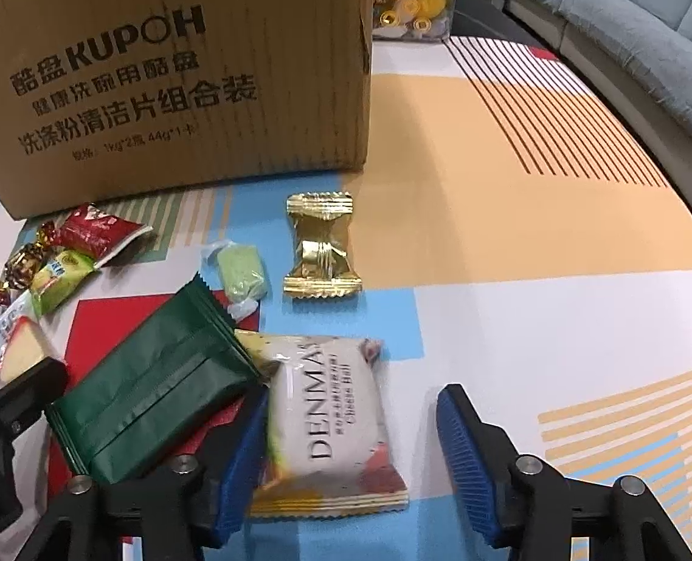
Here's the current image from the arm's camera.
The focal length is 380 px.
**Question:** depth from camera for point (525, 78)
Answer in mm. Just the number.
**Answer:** 261

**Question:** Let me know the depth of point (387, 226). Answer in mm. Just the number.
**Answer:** 166

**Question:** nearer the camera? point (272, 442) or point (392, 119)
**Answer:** point (272, 442)

